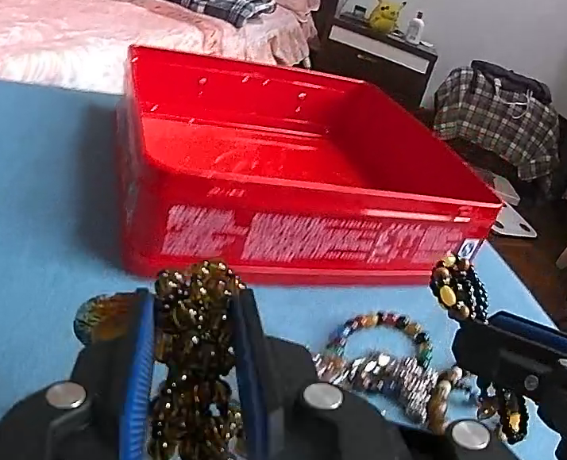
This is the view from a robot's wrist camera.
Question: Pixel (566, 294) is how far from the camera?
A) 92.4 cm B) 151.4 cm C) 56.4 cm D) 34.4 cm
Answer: B

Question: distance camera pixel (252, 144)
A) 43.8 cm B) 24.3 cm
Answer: A

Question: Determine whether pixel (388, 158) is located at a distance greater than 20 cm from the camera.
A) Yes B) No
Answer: A

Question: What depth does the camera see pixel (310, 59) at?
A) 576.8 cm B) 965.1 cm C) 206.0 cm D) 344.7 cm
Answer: C

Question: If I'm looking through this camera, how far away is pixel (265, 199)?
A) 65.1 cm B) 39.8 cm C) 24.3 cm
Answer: C

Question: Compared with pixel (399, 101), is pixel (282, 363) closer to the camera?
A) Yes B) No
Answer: A

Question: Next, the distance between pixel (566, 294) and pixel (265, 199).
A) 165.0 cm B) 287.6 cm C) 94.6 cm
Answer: A

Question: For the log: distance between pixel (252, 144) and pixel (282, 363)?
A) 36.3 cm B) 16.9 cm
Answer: A

